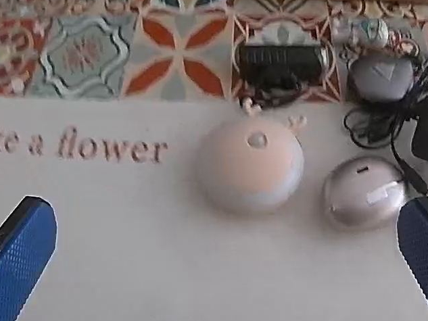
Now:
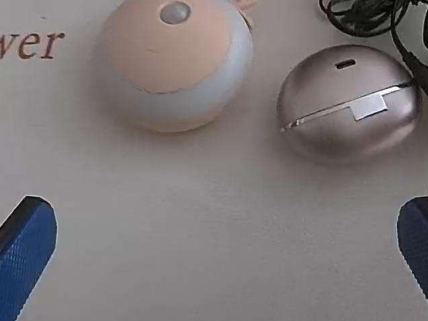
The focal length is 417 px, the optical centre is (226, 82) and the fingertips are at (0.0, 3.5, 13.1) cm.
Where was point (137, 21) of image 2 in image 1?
[231, 144]
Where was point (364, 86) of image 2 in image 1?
[375, 183]
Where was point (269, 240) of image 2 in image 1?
[317, 278]
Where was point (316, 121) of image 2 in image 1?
[344, 205]
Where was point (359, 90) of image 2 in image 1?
[372, 186]
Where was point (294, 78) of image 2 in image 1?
[330, 180]
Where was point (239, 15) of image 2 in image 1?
[295, 139]
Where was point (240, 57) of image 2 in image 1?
[298, 167]
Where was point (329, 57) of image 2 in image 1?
[352, 165]
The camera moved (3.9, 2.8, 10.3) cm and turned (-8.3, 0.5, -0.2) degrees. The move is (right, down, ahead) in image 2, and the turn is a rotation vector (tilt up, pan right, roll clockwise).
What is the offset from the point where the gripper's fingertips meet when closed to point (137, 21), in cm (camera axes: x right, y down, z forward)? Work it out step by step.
Same point in image 1: (231, 144)
Lens distortion: small
Corrected for the turn = (231, 144) rotated by (8.3, -0.5, 0.2) degrees = (227, 83)
Shift in x = 227 - 137 = 90 px
Pixels from centre = 227 - 226 = 1 px
Depth = (focal length * move right - pixels from centre * move ahead) / shift = (417 * 3.9 - 1 * 10.3) / 90 = (1626.3 - 10.3) / 90 = 1616 / 90 = 18.0 cm
Right of the camera = (x - centre x) * depth / focal length = (137 - 226) * 18.0 / 417 = -3.8 cm
Down from the camera = (y - centre y) * depth / focal length = (21 - 82) * 18.0 / 417 = -2.6 cm
From the fingertips = (right, down, depth) - fingertips = (-3.8, -2.6, 18.0) - (0.0, 3.5, 13.1) = (-3.8, -6.1, 4.9) cm
If I closed now, would that point be between the fingertips? no
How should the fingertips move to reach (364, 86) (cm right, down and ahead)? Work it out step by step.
Same point in image 1: (375, 183)
Lens distortion: too large to triangulate
Depth by eye: about 15.9 cm
Right of the camera: about 5.5 cm
Down from the camera: about 0.1 cm
From the fingertips = (right, down, depth) - fingertips = (5.5, 0.1, 15.9) - (0.0, 3.5, 13.1) = (5.5, -3.4, 2.8) cm
If I closed now, would that point be between the fingertips? no
